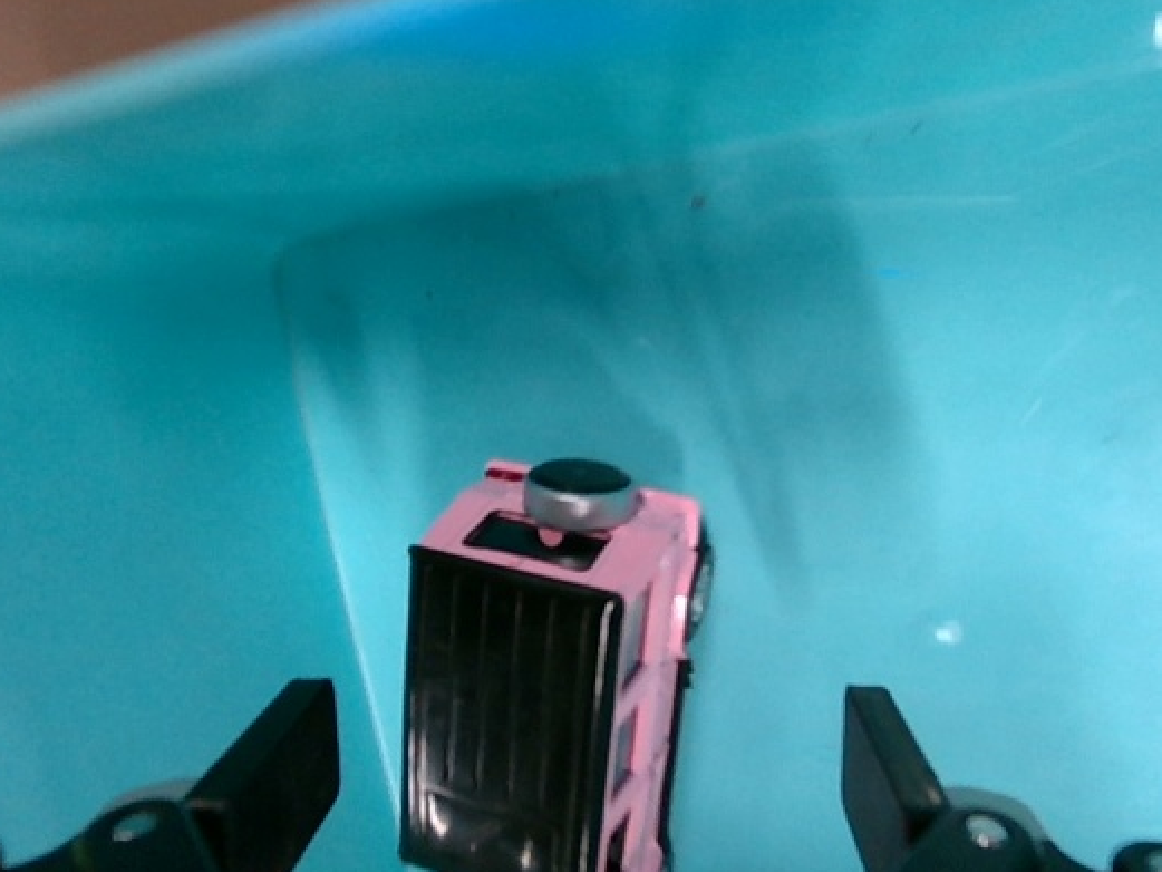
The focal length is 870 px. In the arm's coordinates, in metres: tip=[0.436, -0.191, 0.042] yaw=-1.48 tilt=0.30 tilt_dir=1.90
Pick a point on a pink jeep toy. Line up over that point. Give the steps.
Pink jeep toy: at (549, 708)
Where the gripper would land: (601, 697)
Gap right in the picture ≈ -0.010 m
Gap up in the picture ≈ -0.004 m
Picture right, in the arm's axes = (cos(yaw), sin(yaw)) = (cos(-1.48), sin(-1.48)) = (0.091, -0.996)
Picture up, in the arm's axes = (-sin(yaw), cos(yaw)) = (0.996, 0.091)
Move = gap right × picture right + gap up × picture up = -0.010 × (0.091, -0.996) + (-0.004) × (0.996, 0.091) = (-0.005, 0.010) m
Target = tip + move = (0.436, -0.191) + (-0.005, 0.010) = (0.431, -0.181) m
Length of the move = √((-0.005)² + 0.010²) = 0.011 m
Lined up before moving (within 0.02 m)? 0.011 < 0.02, so yes
